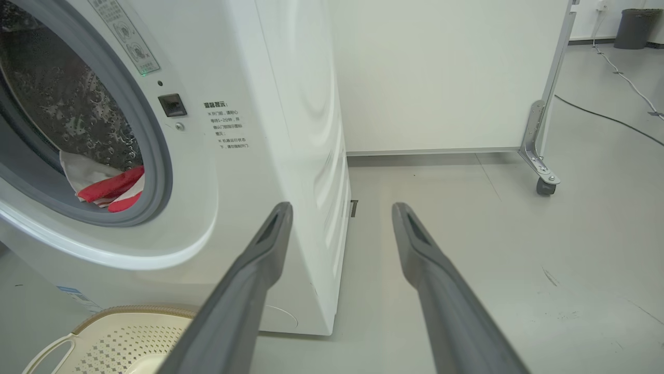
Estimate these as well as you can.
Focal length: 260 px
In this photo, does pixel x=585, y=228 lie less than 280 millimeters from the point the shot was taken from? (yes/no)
no
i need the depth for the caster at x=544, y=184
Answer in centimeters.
72.4 centimeters
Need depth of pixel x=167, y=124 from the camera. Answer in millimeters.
265 millimeters
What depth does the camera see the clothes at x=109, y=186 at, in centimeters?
40.1 centimeters
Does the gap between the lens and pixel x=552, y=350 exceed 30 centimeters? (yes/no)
yes
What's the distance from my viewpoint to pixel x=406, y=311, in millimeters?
539 millimeters
